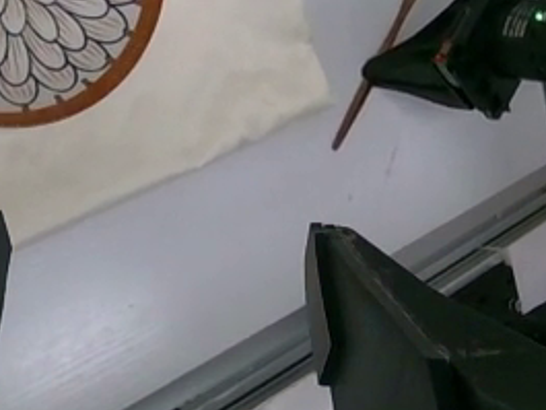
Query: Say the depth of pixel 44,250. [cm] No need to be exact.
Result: 48 cm from the camera.
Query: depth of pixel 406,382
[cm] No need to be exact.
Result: It's 9 cm away.
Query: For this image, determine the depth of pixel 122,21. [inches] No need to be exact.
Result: Close to 19 in.
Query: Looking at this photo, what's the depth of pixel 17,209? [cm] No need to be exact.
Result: Estimated at 46 cm.
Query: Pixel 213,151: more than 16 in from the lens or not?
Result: yes
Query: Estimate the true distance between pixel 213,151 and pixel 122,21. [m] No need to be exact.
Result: That's roughly 0.12 m.
